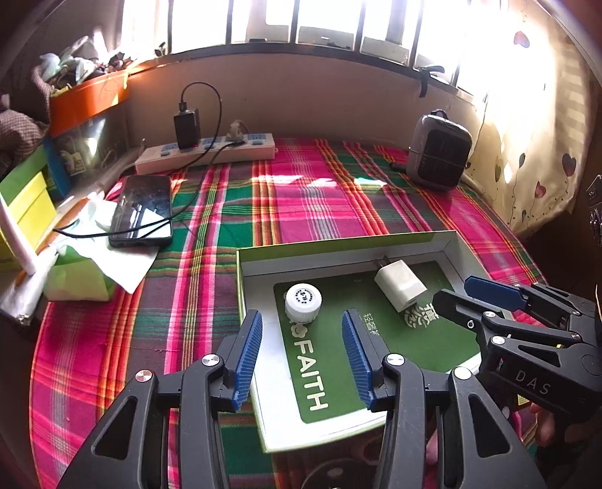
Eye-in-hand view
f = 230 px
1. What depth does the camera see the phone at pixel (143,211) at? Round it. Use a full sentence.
The camera sees the phone at pixel (143,211) at a depth of 9 inches.
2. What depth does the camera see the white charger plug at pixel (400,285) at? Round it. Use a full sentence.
The camera sees the white charger plug at pixel (400,285) at a depth of 7 inches.
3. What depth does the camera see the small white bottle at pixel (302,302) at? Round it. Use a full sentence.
The camera sees the small white bottle at pixel (302,302) at a depth of 7 inches.
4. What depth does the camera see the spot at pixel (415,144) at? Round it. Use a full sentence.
The camera sees the spot at pixel (415,144) at a depth of 13 inches.
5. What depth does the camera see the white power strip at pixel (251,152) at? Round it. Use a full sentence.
The camera sees the white power strip at pixel (251,152) at a depth of 14 inches.
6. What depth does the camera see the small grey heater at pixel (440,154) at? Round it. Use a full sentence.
The camera sees the small grey heater at pixel (440,154) at a depth of 12 inches.
